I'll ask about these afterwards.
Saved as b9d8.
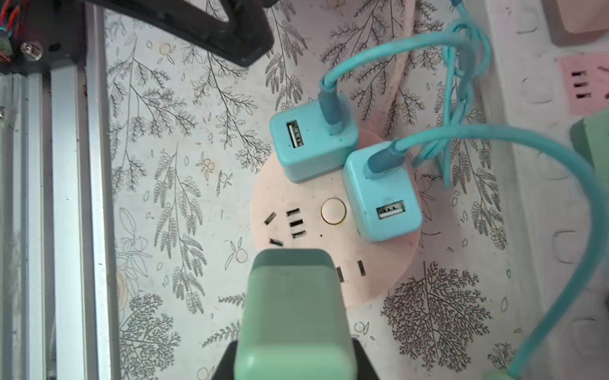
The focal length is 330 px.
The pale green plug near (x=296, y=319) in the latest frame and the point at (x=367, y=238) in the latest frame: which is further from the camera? The point at (x=367, y=238) in the latest frame
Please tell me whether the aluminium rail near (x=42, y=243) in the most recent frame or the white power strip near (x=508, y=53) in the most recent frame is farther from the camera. The aluminium rail
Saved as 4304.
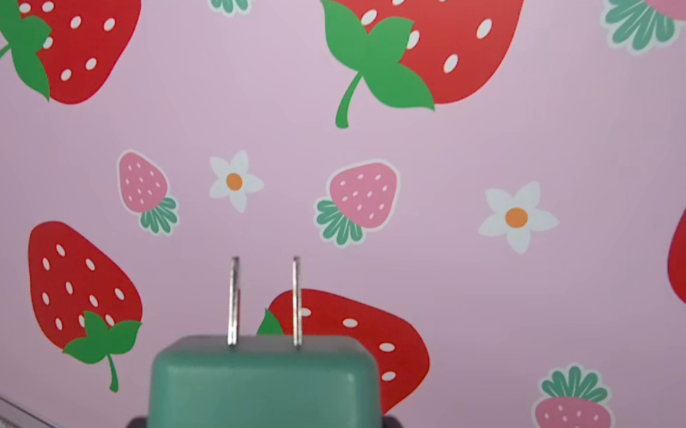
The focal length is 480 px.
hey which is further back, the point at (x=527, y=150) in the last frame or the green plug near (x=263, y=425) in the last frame The point at (x=527, y=150) in the last frame
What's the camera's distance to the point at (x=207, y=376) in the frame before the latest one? 219 mm
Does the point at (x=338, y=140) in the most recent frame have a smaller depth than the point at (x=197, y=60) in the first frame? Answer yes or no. No
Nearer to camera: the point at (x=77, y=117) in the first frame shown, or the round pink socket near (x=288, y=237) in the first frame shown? The round pink socket near (x=288, y=237) in the first frame shown
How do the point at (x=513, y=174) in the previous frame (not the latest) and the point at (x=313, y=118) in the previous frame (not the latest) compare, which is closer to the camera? The point at (x=313, y=118) in the previous frame (not the latest)
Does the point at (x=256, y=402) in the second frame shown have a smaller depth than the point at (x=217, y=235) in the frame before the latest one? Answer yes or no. Yes
